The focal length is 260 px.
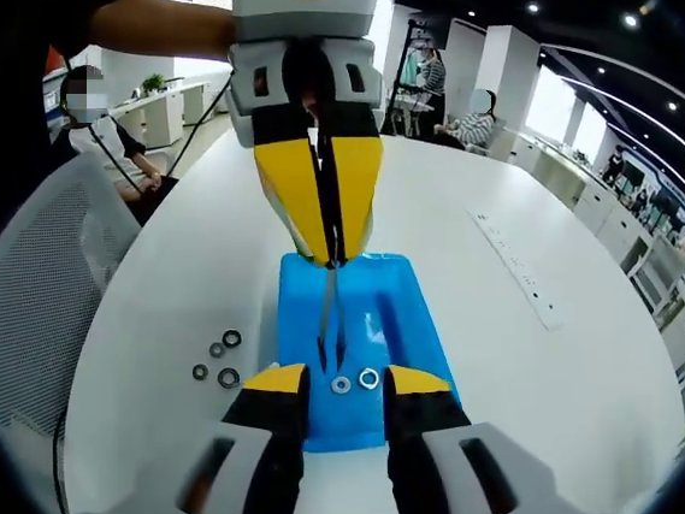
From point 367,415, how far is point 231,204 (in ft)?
1.144

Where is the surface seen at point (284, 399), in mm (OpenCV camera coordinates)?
(-21, 50, 78)

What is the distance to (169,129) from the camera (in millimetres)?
2361

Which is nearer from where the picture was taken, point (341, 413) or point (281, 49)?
point (281, 49)

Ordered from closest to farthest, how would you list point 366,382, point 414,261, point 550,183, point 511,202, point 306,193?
point 306,193 → point 366,382 → point 414,261 → point 511,202 → point 550,183

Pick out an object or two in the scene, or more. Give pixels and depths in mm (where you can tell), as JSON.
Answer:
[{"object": "tweezers", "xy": [326, 315]}, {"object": "container", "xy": [376, 308], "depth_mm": 257}]

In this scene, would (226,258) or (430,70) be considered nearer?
(226,258)

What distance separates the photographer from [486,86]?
2.923m

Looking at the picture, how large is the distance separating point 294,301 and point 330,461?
156 millimetres

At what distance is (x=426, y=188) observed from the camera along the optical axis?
49.9 centimetres

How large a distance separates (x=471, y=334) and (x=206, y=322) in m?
0.278

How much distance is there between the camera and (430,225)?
15.48 inches

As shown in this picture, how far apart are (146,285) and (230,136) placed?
561 mm

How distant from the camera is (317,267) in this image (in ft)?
0.781

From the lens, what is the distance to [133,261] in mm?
253

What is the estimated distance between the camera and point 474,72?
304.3 centimetres

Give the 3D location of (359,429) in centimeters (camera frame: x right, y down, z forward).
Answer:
(1.2, 13.5, 16.6)

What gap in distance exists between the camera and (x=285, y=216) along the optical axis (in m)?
0.085
